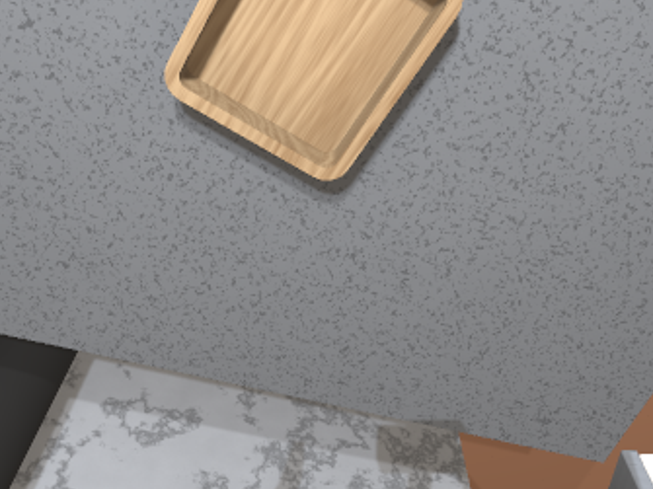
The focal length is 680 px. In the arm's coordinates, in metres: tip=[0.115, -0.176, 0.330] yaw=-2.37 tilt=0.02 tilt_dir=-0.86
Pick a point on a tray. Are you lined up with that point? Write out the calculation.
Tray: pixel (310, 24)
Where the gripper would land: (313, 16)
Offset right in the picture ≈ -0.001 m
Offset up in the picture ≈ -0.004 m
Picture right, in the arm's axes = (cos(yaw), sin(yaw)) = (cos(-2.37), sin(-2.37)) = (-0.717, -0.697)
Picture up, in the arm's axes = (-sin(yaw), cos(yaw)) = (0.697, -0.717)
Move = offset right × picture right + offset up × picture up = -0.001 × (-0.717, -0.697) + (-0.004) × (0.697, -0.717) = (-0.002, 0.004) m
New position = tip + move = (0.115, -0.176) + (-0.002, 0.004) = (0.113, -0.172) m
Length of the move = √((-0.002)² + 0.004²) = 0.004 m
Lined up (within 0.02 m)? 0.004 < 0.02, so yes
